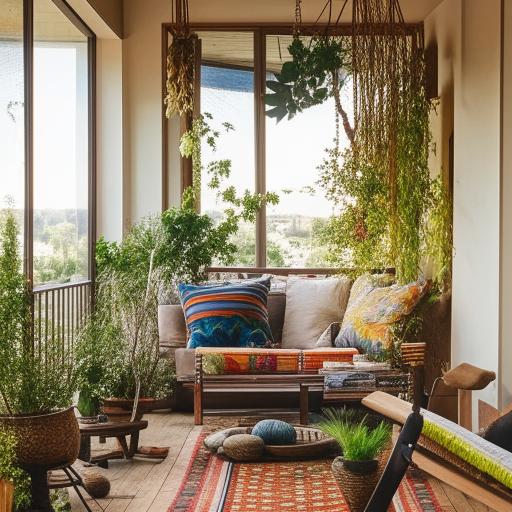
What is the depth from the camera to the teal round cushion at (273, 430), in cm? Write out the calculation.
Edge pixels: (250, 432), (296, 434)
Physical size across the line of sight ≈ 25.9 cm
Apparent size = sqrt((296 - 250)^2 + (434 - 432)^2) = 46 px
Focal length ≈ 960 px
Distance = focal length * physical size / apparent size = 960 * 25.9 / 46 = 540.5 cm
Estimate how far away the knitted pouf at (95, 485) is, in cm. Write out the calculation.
Edge pixels: (94, 468), (94, 498)
Physical size across the line of sight ≈ 13.9 cm
Apparent size = 498 - 468 = 30 px
Distance = focal length * physical size / apparent size = 960 * 13.9 / 30 = 444.8 cm
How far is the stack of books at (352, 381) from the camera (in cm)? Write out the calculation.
Edge pixels: (323, 381), (376, 381)
Physical size across the line of sight ≈ 32.1 cm
Apparent size = 376 - 323 = 53 px
Distance = focal length * physical size / apparent size = 960 * 32.1 / 53 = 581.4 cm
